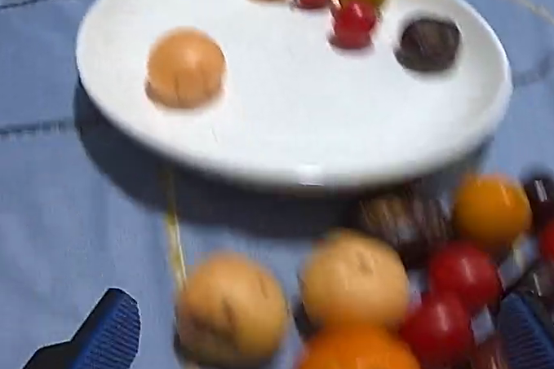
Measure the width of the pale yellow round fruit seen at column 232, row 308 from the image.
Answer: 1.5 inches
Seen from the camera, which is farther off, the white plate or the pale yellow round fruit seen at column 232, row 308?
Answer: The white plate
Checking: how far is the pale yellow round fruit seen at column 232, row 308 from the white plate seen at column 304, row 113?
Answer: 5.4 inches
